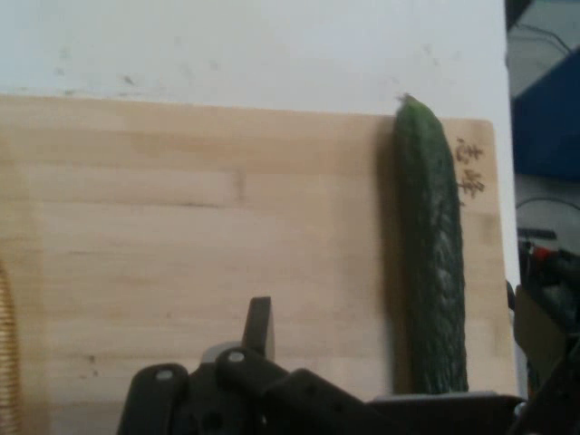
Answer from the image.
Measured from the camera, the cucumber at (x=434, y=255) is 334 mm away.
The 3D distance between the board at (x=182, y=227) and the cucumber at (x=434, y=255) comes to 158 mm.
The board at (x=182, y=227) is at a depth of 351 mm.
